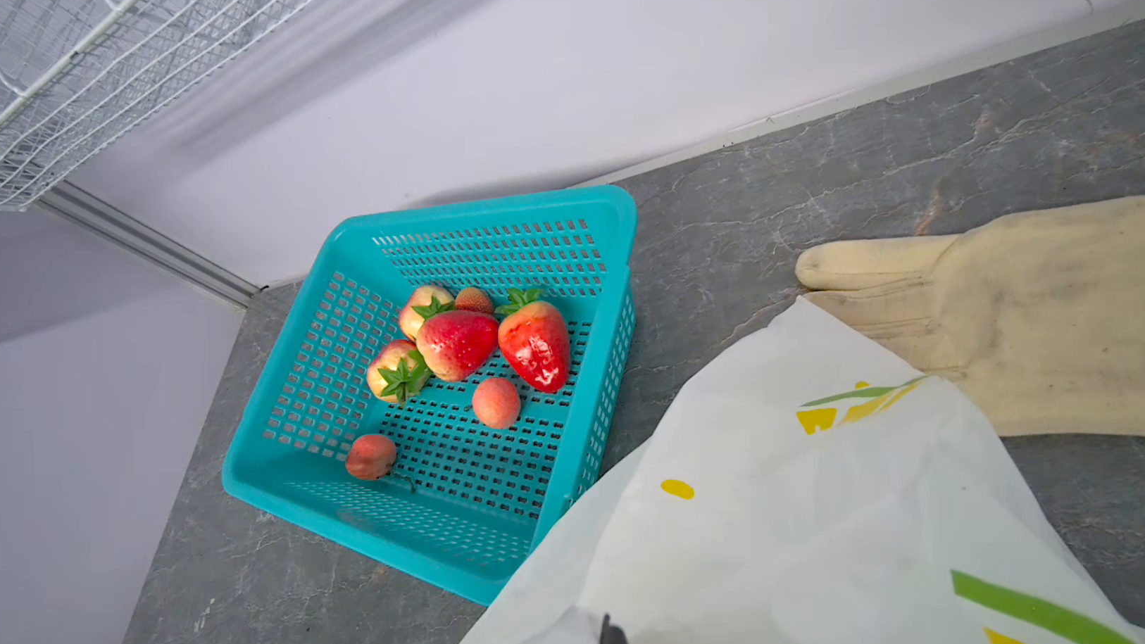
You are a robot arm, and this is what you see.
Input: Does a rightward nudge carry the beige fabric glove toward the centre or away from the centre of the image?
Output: away from the centre
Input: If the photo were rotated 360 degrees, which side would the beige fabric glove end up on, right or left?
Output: right
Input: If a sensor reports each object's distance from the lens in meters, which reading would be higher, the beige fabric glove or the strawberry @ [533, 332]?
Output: the strawberry
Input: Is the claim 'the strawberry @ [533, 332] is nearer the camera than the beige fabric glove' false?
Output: yes
